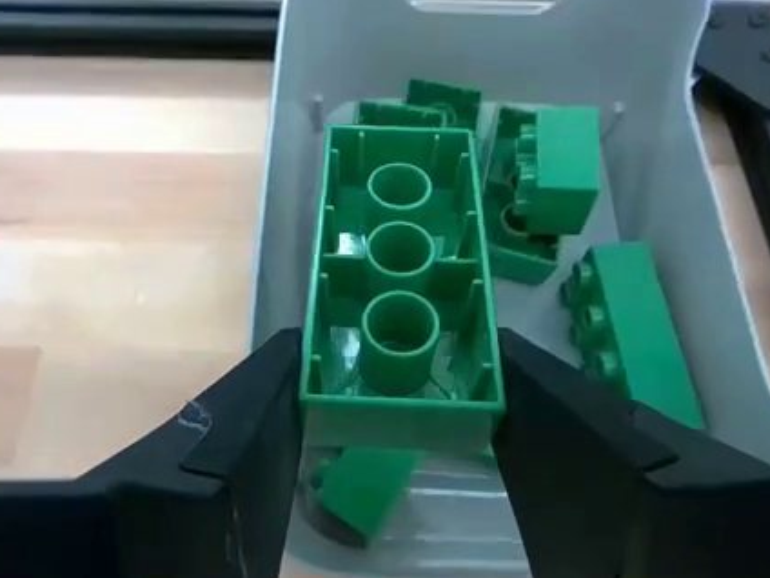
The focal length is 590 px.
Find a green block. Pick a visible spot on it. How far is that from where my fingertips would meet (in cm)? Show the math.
Where the fingertips would meet: at (406, 358), depth ~ 10.9 cm
Green block: at (625, 337), depth ~ 18.3 cm
Ahead = object depth - fingertip depth = 18.3 - 10.9 = 7.4 cm
Right of the fingertips ~ 7.6 cm
Down from the fingertips ~ 0.6 cm
Straight-line distance = sqrt(ahead**2 + right**2 + down**2) = sqrt(7.4**2 + 7.6**2 + 0.6**2) = 10.6 cm
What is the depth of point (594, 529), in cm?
6.9
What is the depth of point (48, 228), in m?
0.240
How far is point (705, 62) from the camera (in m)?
0.249
